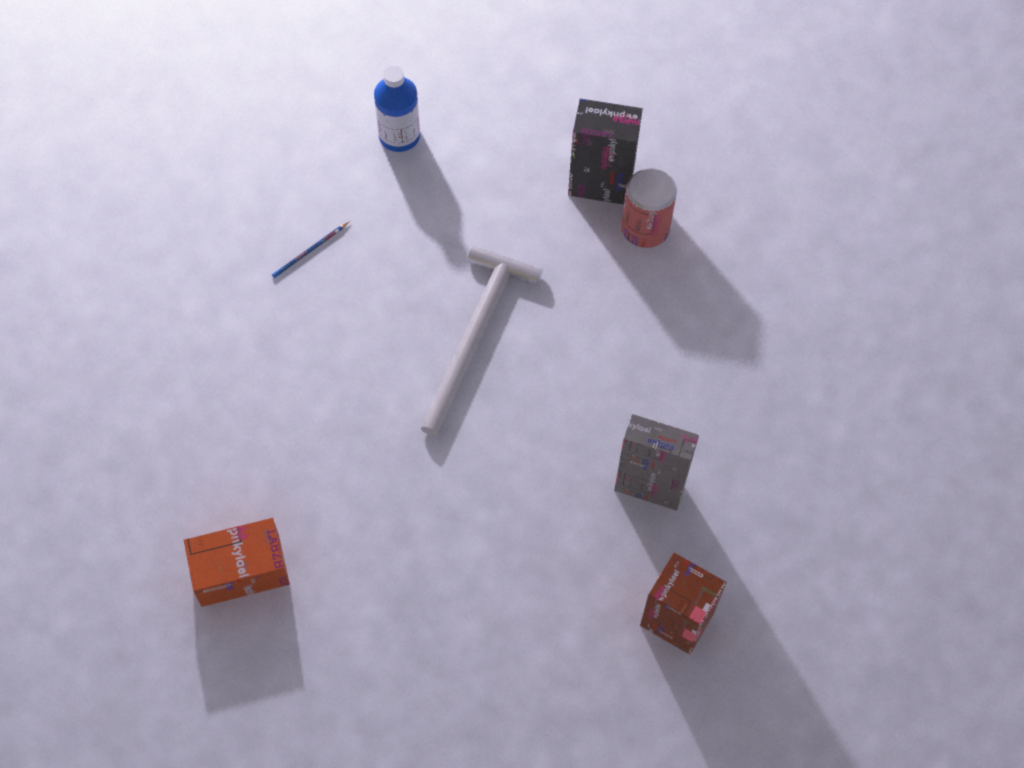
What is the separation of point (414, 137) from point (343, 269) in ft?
0.816

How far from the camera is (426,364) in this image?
2.202 m

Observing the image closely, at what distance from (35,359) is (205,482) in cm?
32.7

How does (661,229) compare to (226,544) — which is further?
(661,229)

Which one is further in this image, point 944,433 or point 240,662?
point 944,433

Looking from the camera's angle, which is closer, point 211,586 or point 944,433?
point 211,586

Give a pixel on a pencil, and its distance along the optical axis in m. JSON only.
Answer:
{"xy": [309, 250], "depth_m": 2.279}

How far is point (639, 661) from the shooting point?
6.575ft

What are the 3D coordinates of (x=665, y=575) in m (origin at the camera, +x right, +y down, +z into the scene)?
(0.195, 0.243, 1.923)

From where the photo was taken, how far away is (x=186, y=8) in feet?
8.191

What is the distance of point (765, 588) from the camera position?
205.2cm

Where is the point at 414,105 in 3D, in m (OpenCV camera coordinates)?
(-0.147, -0.421, 2.293)

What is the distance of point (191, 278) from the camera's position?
2.263 metres

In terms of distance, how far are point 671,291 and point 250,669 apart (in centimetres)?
82.0

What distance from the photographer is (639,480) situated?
2.055m

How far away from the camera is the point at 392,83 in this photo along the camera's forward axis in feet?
7.374

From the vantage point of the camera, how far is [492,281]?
2238mm

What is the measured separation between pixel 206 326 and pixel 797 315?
0.871 meters
